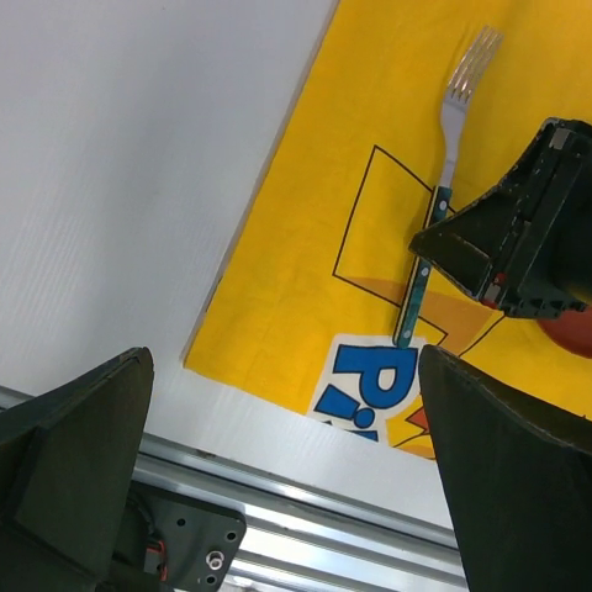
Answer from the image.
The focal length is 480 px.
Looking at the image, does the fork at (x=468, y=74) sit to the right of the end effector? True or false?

true

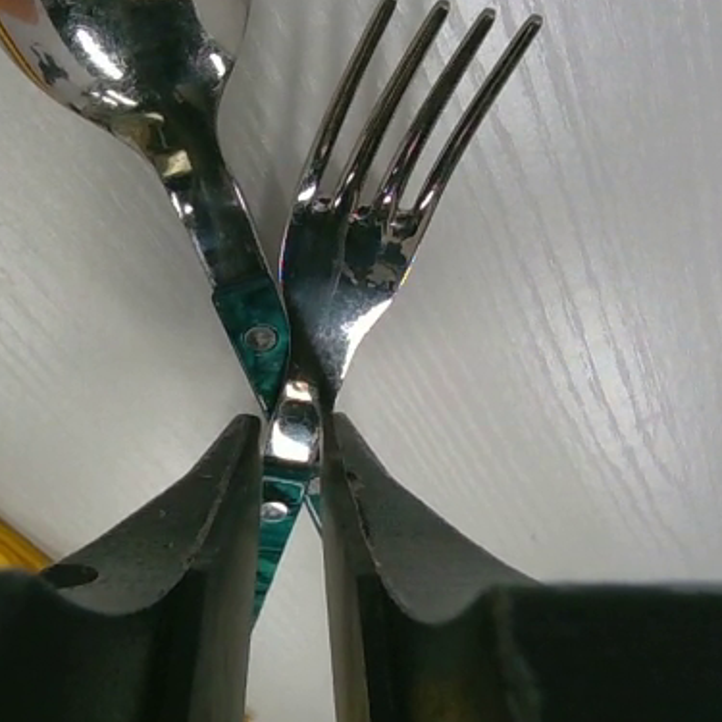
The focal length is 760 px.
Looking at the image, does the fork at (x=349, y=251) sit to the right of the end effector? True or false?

true

